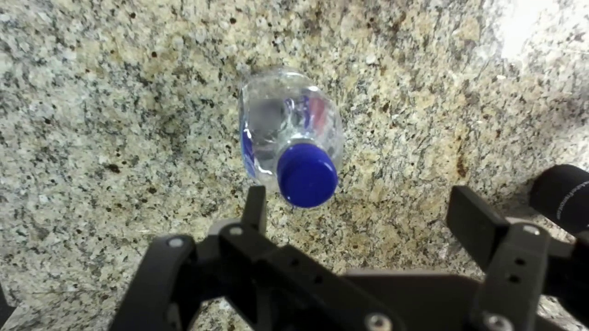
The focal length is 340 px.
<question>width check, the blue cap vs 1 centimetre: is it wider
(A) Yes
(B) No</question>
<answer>A</answer>
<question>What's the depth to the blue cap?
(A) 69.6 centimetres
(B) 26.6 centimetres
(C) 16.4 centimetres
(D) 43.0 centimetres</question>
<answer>C</answer>
